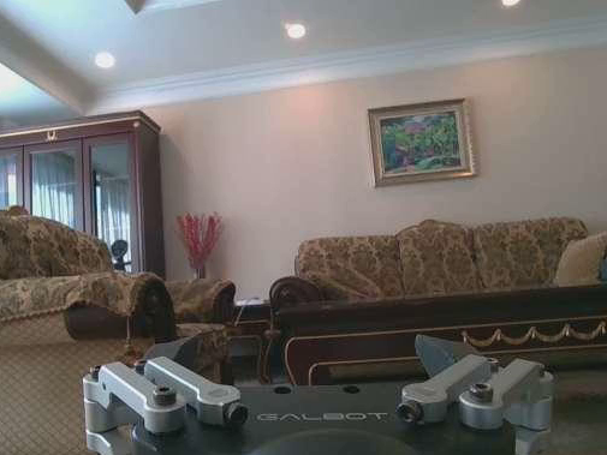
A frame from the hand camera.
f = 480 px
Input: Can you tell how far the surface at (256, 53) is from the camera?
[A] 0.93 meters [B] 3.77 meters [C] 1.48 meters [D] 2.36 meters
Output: B
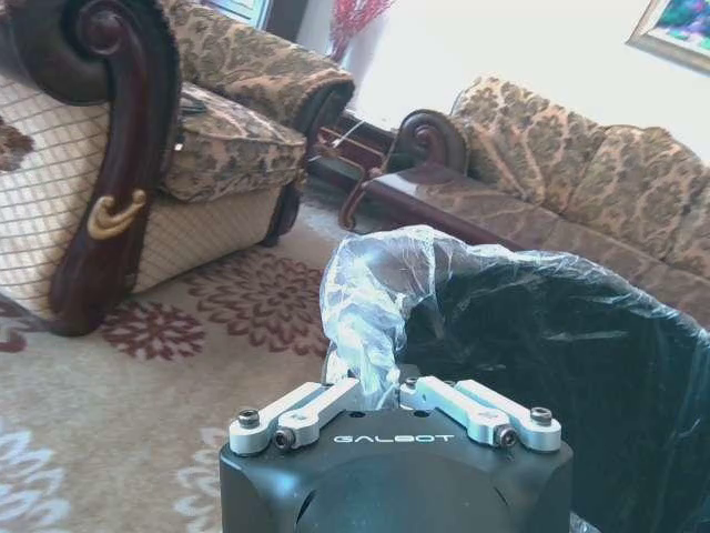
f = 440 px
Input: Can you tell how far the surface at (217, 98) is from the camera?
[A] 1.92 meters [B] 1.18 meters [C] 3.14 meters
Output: B
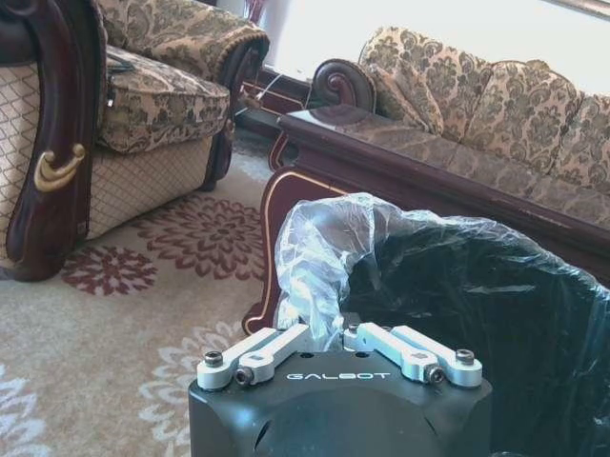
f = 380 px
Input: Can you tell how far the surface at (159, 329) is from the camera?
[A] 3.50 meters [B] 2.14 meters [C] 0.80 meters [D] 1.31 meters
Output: C
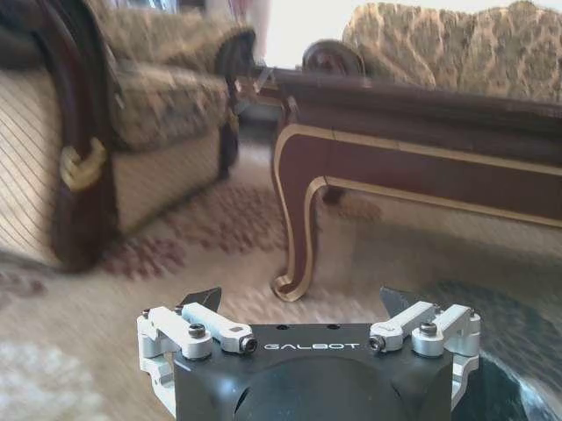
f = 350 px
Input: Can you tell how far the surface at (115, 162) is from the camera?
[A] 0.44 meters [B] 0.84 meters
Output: B
